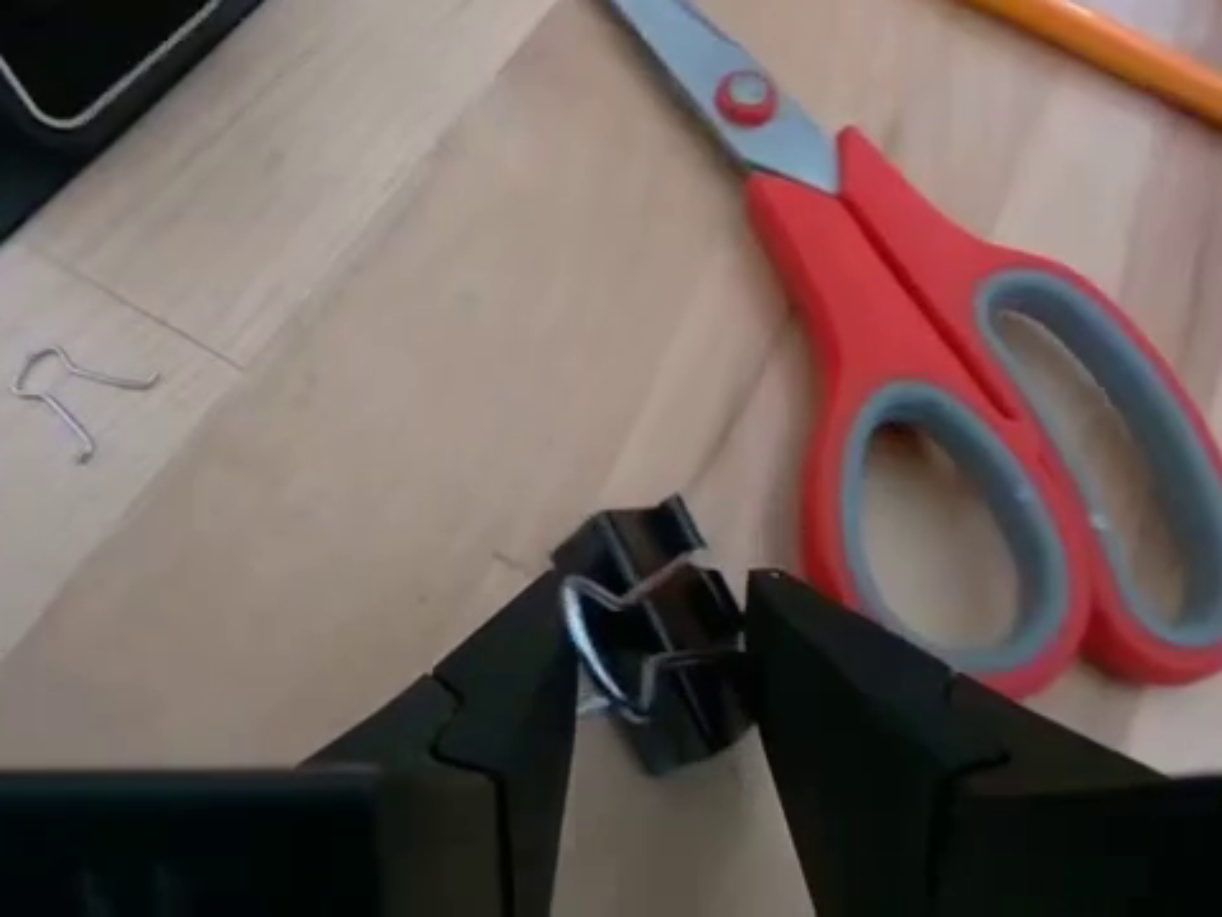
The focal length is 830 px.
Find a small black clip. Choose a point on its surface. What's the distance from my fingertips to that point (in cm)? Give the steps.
Where the fingertips would meet: at (660, 598), depth ≈ 10.9 cm
Small black clip: at (653, 610), depth ≈ 10.3 cm
Forward = object depth - fingertip depth = 10.3 - 10.9 = -0.6 cm
Right of the fingertips ≈ -0.2 cm
Down from the fingertips ≈ 0.0 cm
Distance = sqrt(forward^2 + right^2 + down^2) = sqrt((-0.6)^2 + (-0.2)^2 + 0.0^2) = 0.6 cm
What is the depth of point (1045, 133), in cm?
15.9
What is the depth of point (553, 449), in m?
0.123
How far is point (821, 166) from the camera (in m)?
0.139
